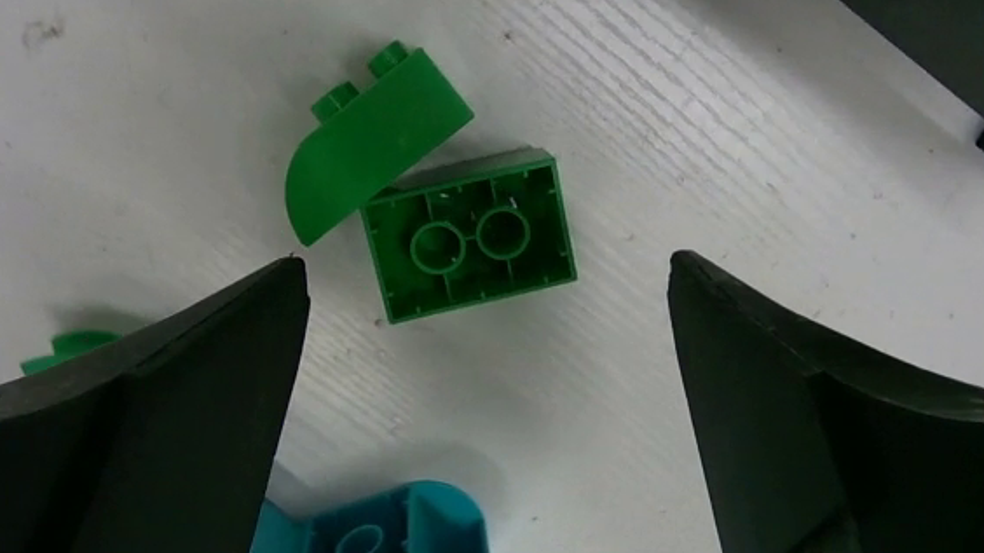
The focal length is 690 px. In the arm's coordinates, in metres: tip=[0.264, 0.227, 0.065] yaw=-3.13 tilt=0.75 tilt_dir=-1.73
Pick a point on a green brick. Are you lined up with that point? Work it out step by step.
Green brick: at (466, 234)
Spot straight below the gripper: (478, 246)
Offset right in the picture ≈ -0.002 m
Offset up in the picture ≈ 0.003 m
Picture right, in the arm's axes = (cos(yaw), sin(yaw)) = (cos(-3.13), sin(-3.13)) = (-1.000, -0.012)
Picture up, in the arm's axes = (-sin(yaw), cos(yaw)) = (0.012, -1.000)
Move = offset right × picture right + offset up × picture up = -0.002 × (-1.000, -0.012) + 0.003 × (0.012, -1.000) = (0.002, -0.003) m
Target = tip + move = (0.264, 0.227) + (0.002, -0.003) = (0.266, 0.224) m
Length of the move = √(0.002² + (-0.003)²) = 0.004 m
Lined up (within 0.02 m)? 0.004 < 0.02, so yes
